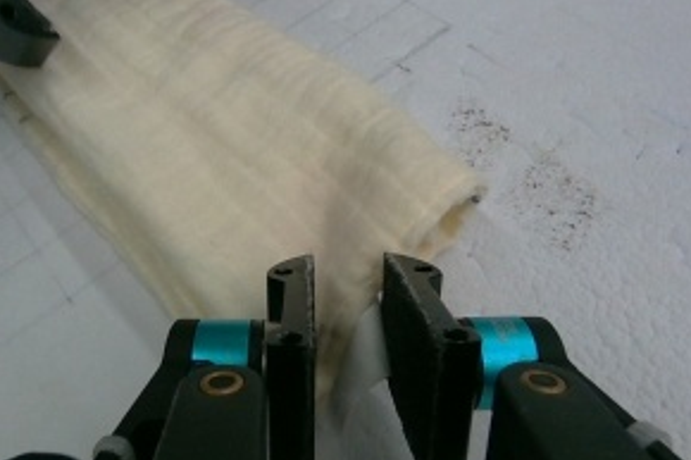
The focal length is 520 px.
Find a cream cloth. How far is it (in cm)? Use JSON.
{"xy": [229, 153], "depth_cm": 13.1}
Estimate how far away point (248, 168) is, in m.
0.127
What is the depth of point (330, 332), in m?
0.100
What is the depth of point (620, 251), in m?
0.123
